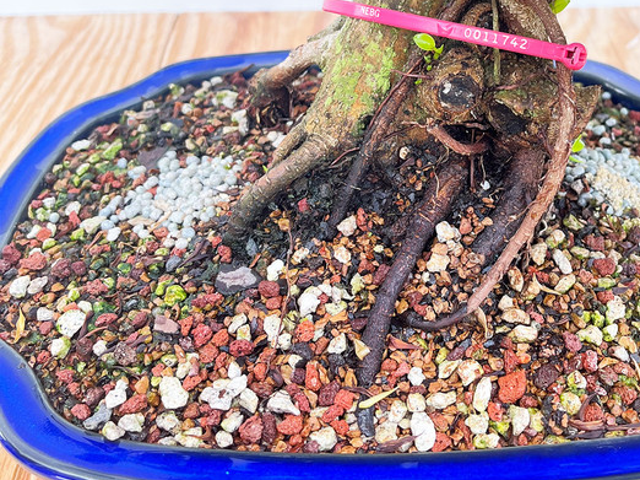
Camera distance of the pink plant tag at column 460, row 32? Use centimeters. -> That's 35.9 cm.
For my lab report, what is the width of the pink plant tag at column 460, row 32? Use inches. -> roughly 0.2 in
